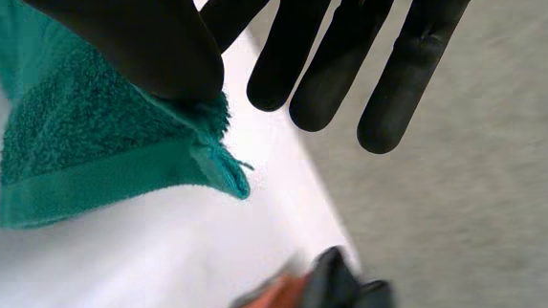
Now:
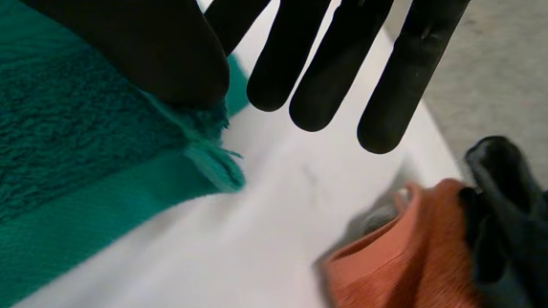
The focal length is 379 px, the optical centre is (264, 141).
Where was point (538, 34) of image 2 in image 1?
[405, 162]
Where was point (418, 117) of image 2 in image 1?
[320, 214]
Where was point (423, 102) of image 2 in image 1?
[329, 201]
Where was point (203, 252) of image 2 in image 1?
out of view
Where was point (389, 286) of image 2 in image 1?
out of view
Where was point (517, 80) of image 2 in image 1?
[393, 192]
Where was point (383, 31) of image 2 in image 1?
[301, 144]
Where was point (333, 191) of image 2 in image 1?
[224, 278]
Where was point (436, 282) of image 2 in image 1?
out of view
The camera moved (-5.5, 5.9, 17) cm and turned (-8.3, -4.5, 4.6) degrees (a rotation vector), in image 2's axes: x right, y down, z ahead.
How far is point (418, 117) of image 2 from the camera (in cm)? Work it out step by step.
Same point in image 1: (320, 214)
Lens distortion: small
Without the rotation = (320, 214) rotated by (8.3, 4.5, -4.6) degrees = (353, 153)
Shift in x = 353 - 418 = -65 px
Pixels from centre = 353 - 264 = 89 px
Depth = (focal length × move right - pixels from centre × move ahead) / shift = (379 × (-5.5) - 89 × 17) / (-65) = (-2084.5 - 1513) / (-65) = -3597.5 / (-65) = 55.3 cm
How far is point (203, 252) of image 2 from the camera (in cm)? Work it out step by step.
Same point in image 1: out of view, so can't triangulate
Depth ≈ 19.0 cm
